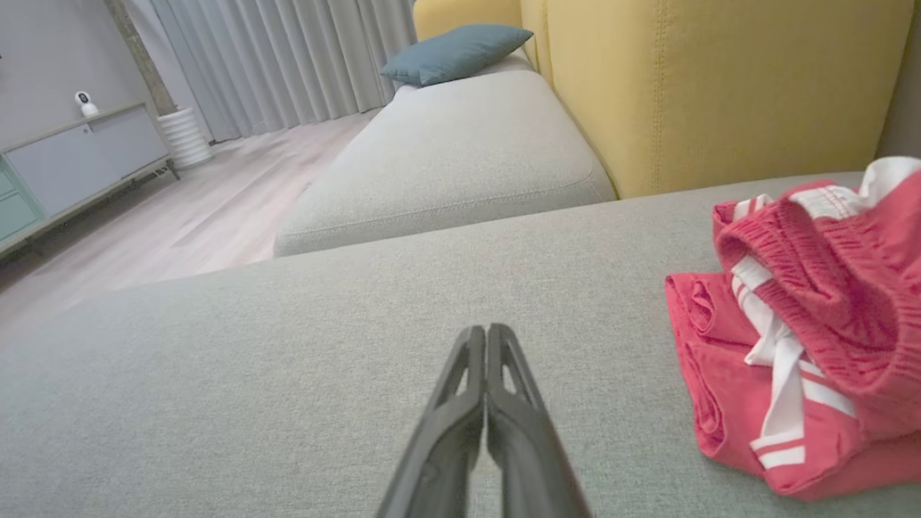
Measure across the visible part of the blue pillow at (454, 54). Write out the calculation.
True span ~ 54.1 cm
Opposite edges: (390, 79), (522, 29)
Span in the image = sqrt((522 - 390)**2 + (79 - 29)**2) = 141 px
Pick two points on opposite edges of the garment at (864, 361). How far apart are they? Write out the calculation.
True span ~ 13.2 cm
Opposite edges: (854, 192), (873, 486)
Span in the image = sqrt((873 - 854)**2 + (486 - 192)**2) = 295 px
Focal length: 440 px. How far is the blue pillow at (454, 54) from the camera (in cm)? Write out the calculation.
Depth = focal length * true span / span in the image = 440 * 54.1 / 141 = 168.8 cm
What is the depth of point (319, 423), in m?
0.268
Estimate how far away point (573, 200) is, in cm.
64.6
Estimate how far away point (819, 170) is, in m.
0.542
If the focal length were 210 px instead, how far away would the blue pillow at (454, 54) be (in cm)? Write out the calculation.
Depth = focal length * true span / span in the image = 210 * 54.1 / 141 = 80.6 cm
